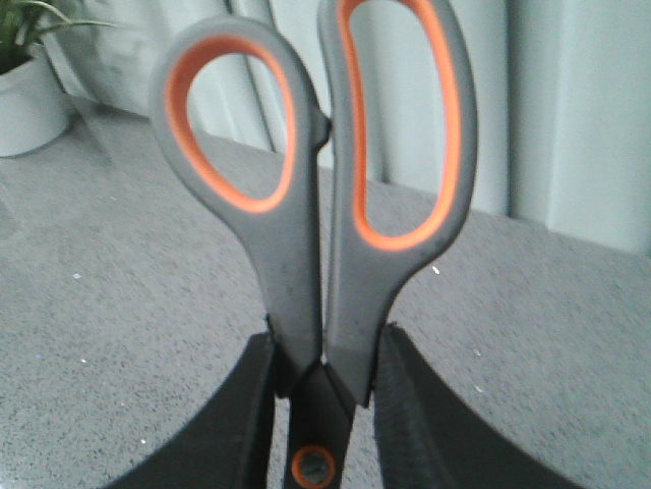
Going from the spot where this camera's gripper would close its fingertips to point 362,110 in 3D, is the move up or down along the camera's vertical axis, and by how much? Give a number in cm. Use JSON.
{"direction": "up", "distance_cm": 6.1}

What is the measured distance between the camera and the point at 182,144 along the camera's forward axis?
0.109m

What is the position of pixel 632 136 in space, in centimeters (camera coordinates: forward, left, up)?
(41.0, -24.7, 8.0)

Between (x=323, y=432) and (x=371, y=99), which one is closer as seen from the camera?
(x=323, y=432)

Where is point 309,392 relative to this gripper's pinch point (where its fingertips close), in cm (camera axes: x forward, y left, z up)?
(-0.5, 0.5, -0.4)

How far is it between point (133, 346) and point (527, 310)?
358mm

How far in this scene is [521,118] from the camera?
483 mm

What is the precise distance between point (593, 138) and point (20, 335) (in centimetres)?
57.2

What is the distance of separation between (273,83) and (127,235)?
0.262 meters

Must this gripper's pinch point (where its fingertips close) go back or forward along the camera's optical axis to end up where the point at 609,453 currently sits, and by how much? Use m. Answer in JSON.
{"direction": "forward", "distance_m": 0.211}

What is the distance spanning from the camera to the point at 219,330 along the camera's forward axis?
46.9cm

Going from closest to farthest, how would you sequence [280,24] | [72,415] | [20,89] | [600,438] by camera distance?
1. [600,438]
2. [72,415]
3. [280,24]
4. [20,89]

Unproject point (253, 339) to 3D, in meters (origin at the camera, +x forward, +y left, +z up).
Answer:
(0.109, 0.017, -0.023)

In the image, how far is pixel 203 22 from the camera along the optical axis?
10.9cm

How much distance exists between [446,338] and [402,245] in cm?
32.8

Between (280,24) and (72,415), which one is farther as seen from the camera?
(280,24)

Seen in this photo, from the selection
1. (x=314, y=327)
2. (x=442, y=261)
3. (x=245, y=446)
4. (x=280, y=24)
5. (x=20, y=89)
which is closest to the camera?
(x=245, y=446)

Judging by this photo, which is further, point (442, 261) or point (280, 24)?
point (280, 24)

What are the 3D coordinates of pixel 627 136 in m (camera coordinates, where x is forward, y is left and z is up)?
(0.411, -0.243, 0.080)

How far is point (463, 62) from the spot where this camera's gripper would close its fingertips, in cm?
7.9

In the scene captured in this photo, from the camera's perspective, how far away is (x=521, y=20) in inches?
17.08

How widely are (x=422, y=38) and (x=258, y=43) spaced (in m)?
0.406

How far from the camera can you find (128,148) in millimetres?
813

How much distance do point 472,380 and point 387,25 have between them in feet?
1.163

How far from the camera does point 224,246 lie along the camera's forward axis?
570 mm

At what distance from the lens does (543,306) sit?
0.430 meters

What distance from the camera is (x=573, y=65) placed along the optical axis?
39.7cm
